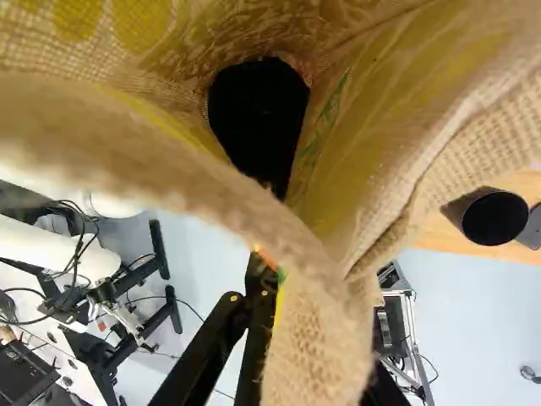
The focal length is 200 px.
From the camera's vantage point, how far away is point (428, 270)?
1110 millimetres

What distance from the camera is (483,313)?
3.575 ft

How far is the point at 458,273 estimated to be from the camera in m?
1.068

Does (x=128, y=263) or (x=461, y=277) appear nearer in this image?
(x=461, y=277)

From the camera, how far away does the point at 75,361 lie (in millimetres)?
1102

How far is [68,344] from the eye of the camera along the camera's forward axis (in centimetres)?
104.8

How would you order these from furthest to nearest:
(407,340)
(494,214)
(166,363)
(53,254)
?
(166,363) > (407,340) > (53,254) > (494,214)

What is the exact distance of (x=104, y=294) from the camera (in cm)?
59.8

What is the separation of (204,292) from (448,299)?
1.678 m

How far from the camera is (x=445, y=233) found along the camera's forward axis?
46.4 centimetres

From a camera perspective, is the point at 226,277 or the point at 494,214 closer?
the point at 494,214

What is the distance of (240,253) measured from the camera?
4.757 ft

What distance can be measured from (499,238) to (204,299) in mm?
1839

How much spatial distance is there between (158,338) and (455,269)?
8.286ft

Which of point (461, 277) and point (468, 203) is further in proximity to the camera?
point (461, 277)

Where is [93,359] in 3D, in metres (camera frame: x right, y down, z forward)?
(-1.092, 0.877, 1.159)

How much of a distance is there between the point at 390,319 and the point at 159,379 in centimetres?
272.8

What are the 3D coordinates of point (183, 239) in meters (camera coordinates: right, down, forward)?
(-0.724, 0.221, 1.561)

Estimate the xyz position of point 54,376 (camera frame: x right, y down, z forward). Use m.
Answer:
(-1.437, 1.068, 1.216)

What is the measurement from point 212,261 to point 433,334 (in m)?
1.534

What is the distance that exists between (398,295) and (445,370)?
111.3 centimetres

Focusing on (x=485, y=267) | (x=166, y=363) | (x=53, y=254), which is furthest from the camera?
(x=166, y=363)

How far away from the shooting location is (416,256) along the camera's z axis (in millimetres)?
1108
